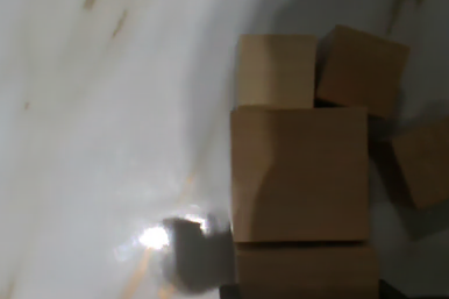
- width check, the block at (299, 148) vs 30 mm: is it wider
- yes
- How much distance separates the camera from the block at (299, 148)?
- Roughly 19.0 cm from the viewpoint.
